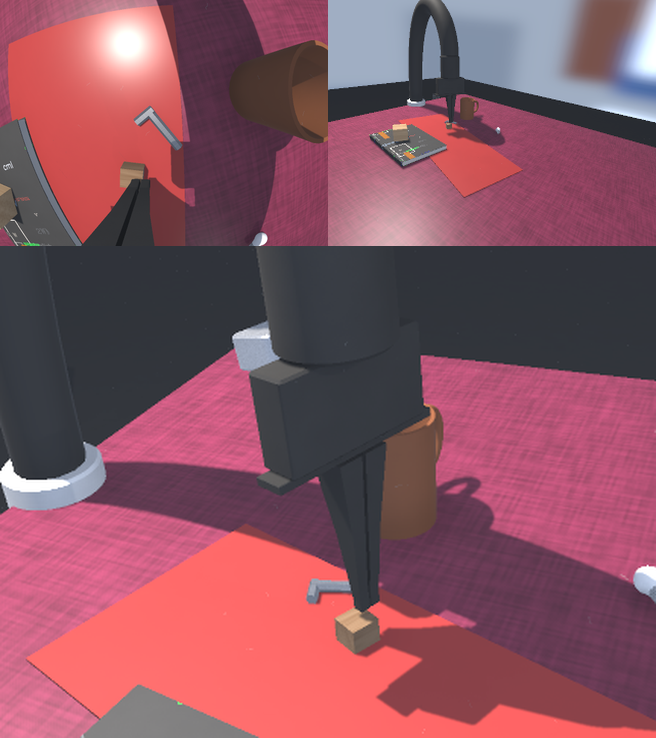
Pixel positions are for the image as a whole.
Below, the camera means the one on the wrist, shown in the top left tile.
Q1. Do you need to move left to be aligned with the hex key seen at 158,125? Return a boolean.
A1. false

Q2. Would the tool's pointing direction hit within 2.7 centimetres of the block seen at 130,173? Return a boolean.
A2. true

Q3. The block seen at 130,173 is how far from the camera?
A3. approximately 16.1 centimetres

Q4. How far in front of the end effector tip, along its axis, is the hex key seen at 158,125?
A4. approximately 1.4 centimetres

